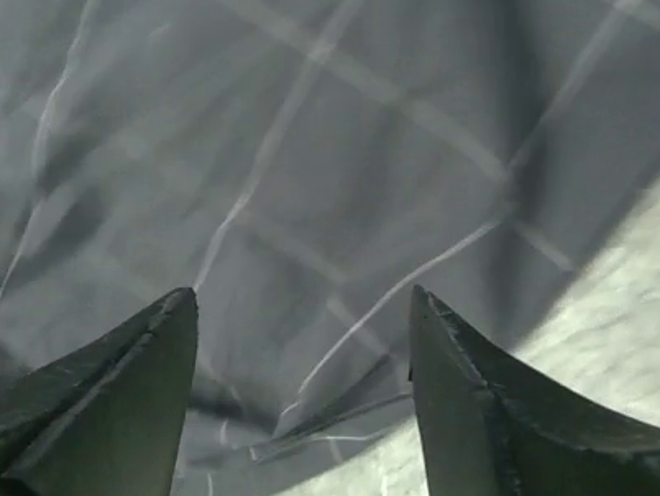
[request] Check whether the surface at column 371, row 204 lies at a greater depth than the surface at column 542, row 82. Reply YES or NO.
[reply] YES
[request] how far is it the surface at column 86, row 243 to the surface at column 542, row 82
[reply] around 0.230 metres
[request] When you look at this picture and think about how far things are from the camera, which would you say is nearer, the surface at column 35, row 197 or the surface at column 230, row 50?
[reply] the surface at column 230, row 50
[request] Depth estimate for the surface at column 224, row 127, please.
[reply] around 0.282 metres
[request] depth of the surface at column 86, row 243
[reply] around 0.327 metres
